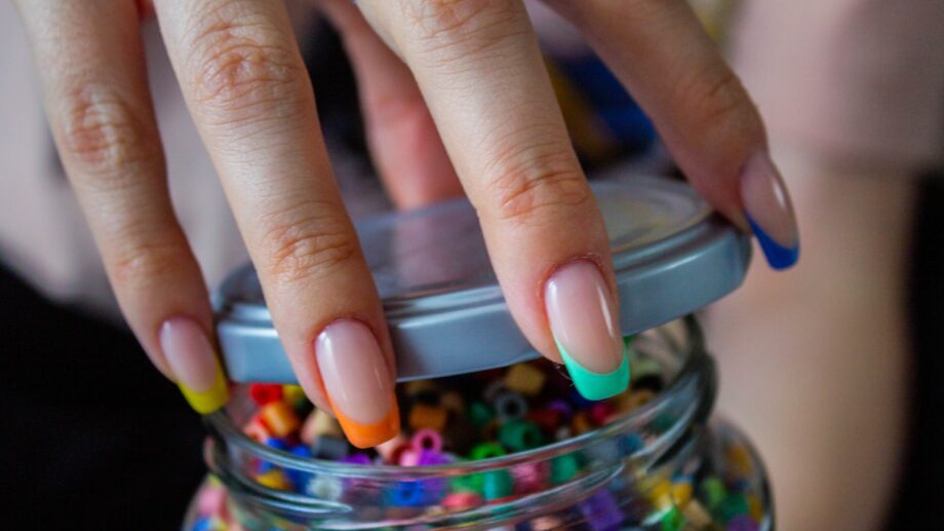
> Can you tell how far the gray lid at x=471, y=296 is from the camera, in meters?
0.165 meters
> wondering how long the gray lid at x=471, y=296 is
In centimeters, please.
6.7 centimeters
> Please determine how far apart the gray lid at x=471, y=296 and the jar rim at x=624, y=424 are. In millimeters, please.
29 millimeters
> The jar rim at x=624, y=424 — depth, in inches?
7.1 inches
